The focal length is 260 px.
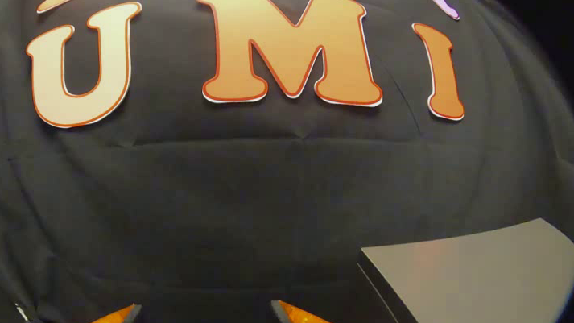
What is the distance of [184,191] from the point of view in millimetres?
514

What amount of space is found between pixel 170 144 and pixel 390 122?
0.49 metres

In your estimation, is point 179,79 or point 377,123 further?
point 377,123

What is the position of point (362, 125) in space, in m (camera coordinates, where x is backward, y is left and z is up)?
(-0.569, -0.171, 0.095)

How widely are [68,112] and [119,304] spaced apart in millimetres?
621

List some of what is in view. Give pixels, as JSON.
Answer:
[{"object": "grey panel", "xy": [479, 293]}]

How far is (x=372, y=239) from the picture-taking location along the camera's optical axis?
620 mm

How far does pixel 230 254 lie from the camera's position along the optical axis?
55.3cm

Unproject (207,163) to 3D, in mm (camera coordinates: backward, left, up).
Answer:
(-514, 159, -4)

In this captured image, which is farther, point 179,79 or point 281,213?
point 281,213

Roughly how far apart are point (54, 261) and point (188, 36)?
78.6 centimetres

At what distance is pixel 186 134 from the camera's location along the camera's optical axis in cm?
49.8

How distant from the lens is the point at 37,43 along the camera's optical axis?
393mm

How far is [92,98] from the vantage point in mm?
448

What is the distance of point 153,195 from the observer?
0.50m

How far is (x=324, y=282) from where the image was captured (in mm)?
613

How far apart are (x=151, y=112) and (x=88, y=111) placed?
0.15 meters
